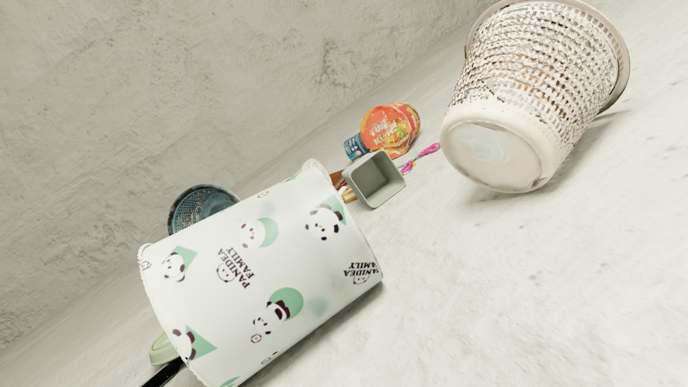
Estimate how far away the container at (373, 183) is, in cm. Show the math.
Opposite edges: (359, 158), (389, 199)
Real size ≈ 10.4 cm
Apparent size = √((389 - 359)² + (199 - 158)²) = 51 px
Focal length ≈ 490 px
Depth = focal length × real size / apparent size = 490 × 10.4 / 51 = 99.9 cm
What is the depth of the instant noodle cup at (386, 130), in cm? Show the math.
Opposite edges: (359, 128), (419, 128)
Real size ≈ 15.2 cm
Apparent size = 419 - 359 = 60 px
Depth = focal length × real size / apparent size = 490 × 15.2 / 60 = 124.1 cm
